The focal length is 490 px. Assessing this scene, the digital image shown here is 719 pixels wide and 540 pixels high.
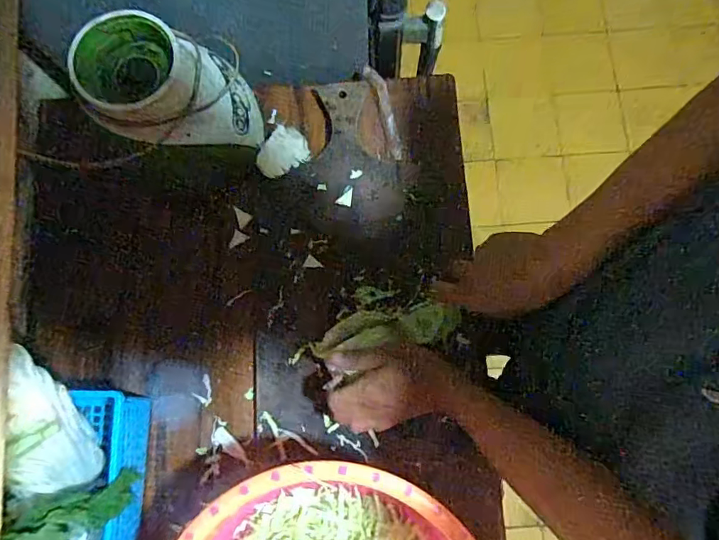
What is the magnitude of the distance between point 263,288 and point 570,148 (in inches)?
45.28

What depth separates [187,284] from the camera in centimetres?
61.8

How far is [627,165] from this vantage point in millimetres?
426

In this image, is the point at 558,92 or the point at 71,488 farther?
the point at 558,92

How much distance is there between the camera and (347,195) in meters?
0.643

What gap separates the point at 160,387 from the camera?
0.617 metres

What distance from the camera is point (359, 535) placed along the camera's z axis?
54.0cm

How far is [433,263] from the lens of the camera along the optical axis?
0.616 meters

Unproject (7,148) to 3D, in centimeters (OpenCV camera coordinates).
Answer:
(-14.6, -5.0, 20.5)

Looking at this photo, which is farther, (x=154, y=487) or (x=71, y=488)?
(x=154, y=487)

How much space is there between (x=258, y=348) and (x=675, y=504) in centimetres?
43.9

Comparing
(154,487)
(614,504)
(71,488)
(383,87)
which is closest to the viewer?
(614,504)

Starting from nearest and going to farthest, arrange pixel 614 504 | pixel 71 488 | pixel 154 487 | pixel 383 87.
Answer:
pixel 614 504, pixel 71 488, pixel 154 487, pixel 383 87

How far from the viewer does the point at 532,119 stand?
143.7cm

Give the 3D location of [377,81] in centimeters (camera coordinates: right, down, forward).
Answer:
(2.5, -26.2, 68.7)

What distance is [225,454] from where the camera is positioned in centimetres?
59.5

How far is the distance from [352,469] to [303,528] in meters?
0.131

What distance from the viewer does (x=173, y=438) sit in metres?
0.607

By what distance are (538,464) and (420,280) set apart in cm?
27.0

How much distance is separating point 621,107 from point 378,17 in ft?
3.414

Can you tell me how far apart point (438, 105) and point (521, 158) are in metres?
0.811

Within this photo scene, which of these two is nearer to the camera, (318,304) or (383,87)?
(318,304)

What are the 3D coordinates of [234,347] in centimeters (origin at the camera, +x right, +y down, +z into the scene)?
(-15.7, 9.7, 62.0)
